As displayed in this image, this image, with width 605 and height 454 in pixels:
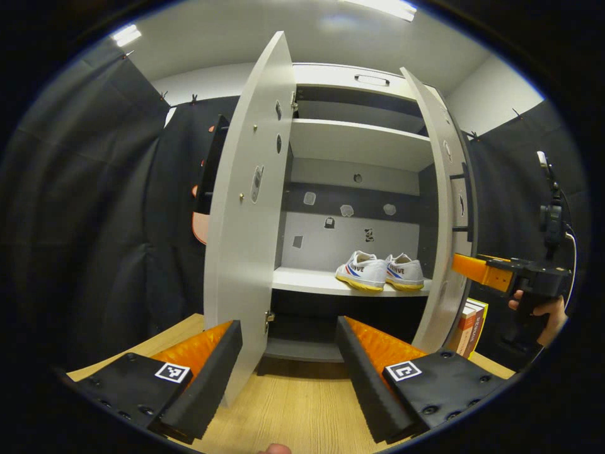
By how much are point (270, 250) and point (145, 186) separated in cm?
82.3

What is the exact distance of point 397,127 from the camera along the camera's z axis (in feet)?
2.121

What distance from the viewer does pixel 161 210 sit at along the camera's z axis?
817 mm

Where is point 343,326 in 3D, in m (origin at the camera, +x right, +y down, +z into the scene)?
(0.032, 0.083, 0.131)

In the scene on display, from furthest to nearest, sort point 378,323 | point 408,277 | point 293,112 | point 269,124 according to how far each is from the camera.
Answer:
point 378,323 > point 293,112 > point 408,277 > point 269,124

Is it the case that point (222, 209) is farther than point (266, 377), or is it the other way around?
point (266, 377)

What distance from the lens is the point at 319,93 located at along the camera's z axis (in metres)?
0.526

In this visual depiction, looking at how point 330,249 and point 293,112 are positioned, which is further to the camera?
point 330,249

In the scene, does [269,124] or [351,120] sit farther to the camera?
[351,120]

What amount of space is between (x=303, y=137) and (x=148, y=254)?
0.888 m

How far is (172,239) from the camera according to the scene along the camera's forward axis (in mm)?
882

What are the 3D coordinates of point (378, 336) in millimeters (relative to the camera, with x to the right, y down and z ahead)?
(52, 81, 108)

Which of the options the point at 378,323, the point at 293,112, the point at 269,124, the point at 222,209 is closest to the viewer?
the point at 222,209

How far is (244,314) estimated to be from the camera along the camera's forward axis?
0.241 metres

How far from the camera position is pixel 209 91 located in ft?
3.167

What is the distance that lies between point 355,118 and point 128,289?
1.259m

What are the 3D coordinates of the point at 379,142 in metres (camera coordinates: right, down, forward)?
(0.236, -0.291, 0.532)

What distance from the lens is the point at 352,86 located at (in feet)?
1.560

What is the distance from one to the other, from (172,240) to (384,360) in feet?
3.520

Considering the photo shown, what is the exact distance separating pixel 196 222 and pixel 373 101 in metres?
0.936

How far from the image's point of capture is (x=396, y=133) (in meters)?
0.465

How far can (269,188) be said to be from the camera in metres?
0.325

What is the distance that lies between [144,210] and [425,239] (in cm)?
119.6
